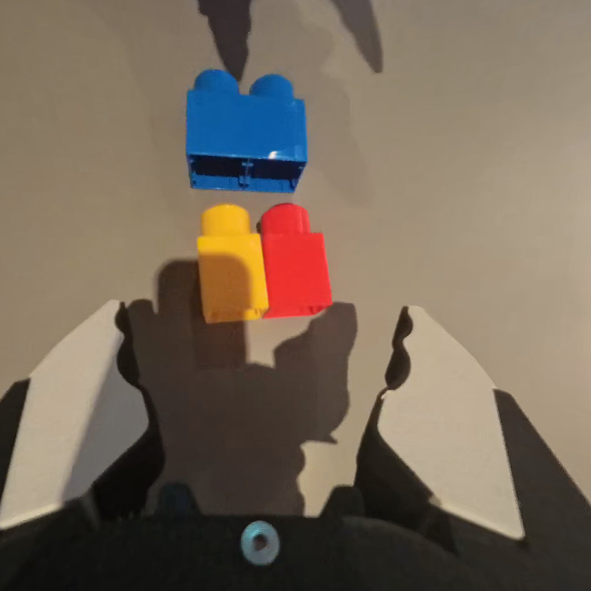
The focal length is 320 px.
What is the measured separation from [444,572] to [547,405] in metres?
0.216

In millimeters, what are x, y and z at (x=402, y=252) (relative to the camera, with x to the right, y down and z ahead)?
(66, -26, 216)

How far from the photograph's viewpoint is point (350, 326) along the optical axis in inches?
7.70

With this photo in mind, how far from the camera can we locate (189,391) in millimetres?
164

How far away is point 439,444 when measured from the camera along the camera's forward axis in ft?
0.230

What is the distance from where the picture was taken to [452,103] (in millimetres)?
256

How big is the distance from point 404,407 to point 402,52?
0.891ft

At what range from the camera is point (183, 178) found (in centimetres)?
19.3

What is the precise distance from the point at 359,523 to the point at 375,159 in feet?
0.727

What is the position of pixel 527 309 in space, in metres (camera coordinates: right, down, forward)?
(0.148, 0.011, 0.227)

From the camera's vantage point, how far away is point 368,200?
22.0cm

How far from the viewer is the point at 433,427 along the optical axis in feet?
0.242

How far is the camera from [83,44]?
0.651ft

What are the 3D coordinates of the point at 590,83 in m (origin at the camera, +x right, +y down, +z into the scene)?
(0.226, -0.162, 0.293)

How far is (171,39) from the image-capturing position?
21.4 cm

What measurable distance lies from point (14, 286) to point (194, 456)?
130 millimetres
